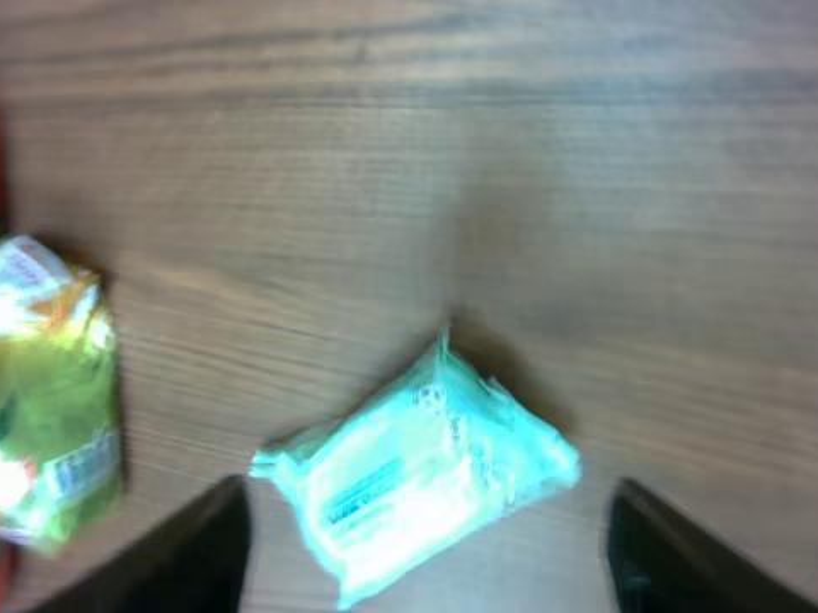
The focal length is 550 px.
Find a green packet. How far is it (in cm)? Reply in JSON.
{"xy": [401, 475], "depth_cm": 22.6}
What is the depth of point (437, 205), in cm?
22.9
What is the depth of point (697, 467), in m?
0.242
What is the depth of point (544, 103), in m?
0.212
